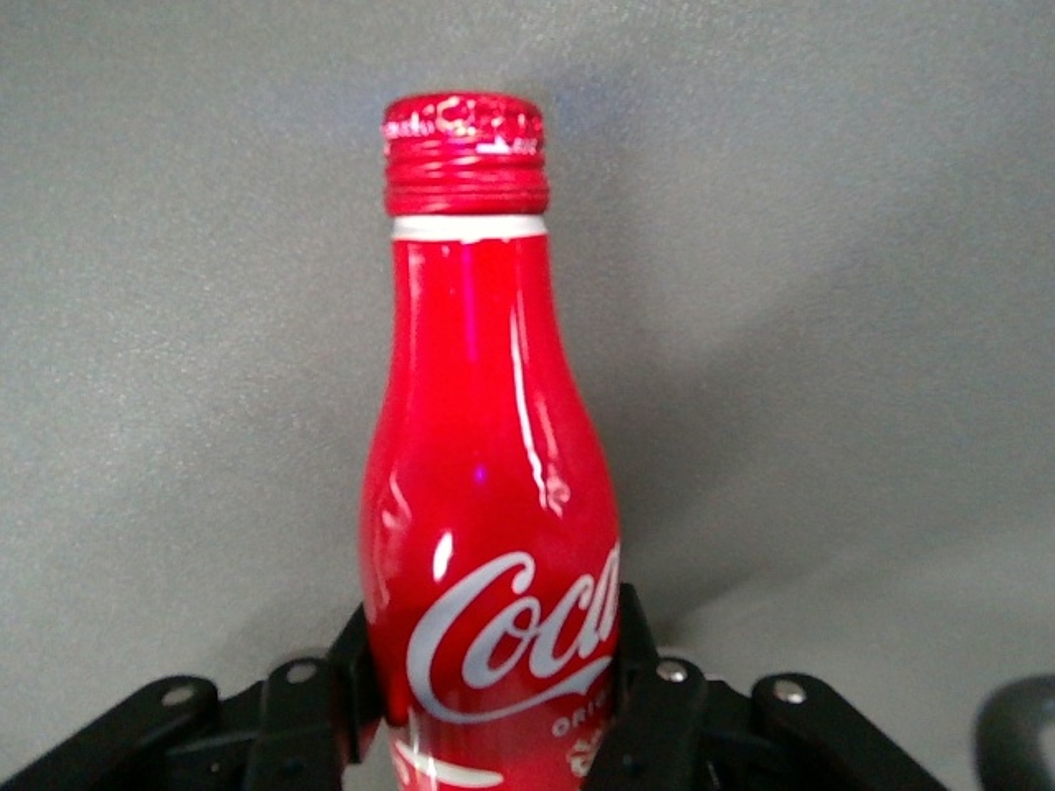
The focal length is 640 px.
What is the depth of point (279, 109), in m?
0.128
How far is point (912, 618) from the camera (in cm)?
16.0
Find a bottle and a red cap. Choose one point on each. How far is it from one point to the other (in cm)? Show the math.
Bottle: pixel (488, 534), depth: about 9.8 cm
Red cap: pixel (464, 152), depth: about 9.2 cm
Gap in the image plane: about 5.7 cm
Depth gap = 9.8 - 9.2 = 0.6 cm
Straight-line distance = sqrt(gap in the image plane^2 + depth gap^2) = sqrt(5.7^2 + 0.6^2) = 5.7 cm
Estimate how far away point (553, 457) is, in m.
0.102
